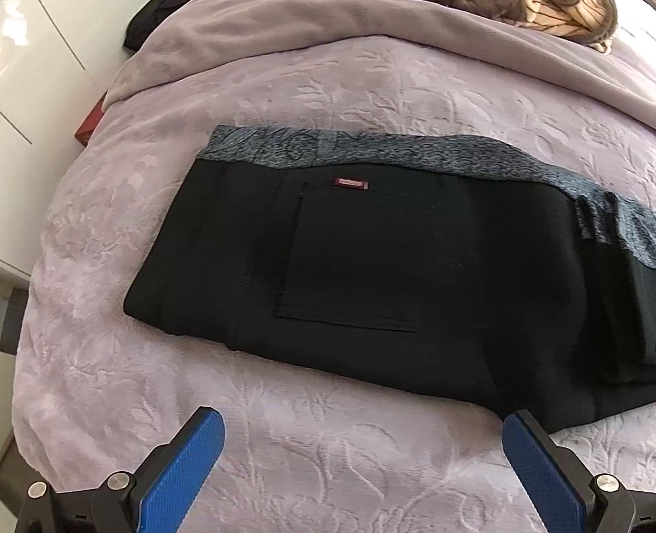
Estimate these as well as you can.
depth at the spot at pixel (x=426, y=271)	21.9cm
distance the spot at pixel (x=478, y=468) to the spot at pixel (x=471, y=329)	9.5cm
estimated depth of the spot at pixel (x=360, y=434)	19.5cm
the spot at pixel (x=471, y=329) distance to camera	20.3cm
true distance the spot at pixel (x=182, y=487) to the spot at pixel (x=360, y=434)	14.4cm
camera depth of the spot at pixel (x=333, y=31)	33.5cm
